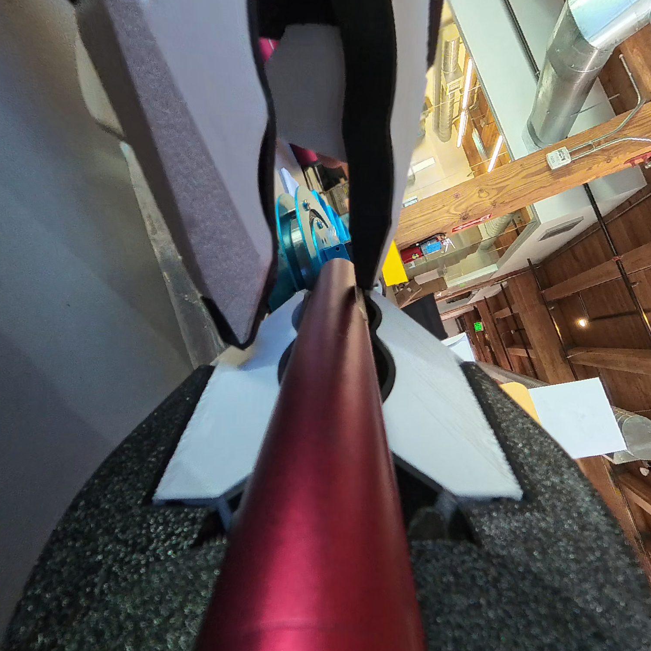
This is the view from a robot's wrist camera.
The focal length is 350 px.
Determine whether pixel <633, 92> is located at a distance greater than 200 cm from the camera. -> yep
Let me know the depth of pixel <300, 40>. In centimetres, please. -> 10 cm or so.
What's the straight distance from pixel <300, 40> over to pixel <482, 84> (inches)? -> 199 in or so.
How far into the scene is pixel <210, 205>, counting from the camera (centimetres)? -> Approximately 6 cm.
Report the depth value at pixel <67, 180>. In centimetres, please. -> Around 15 cm.
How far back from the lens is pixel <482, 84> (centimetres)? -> Roughly 398 cm from the viewpoint.
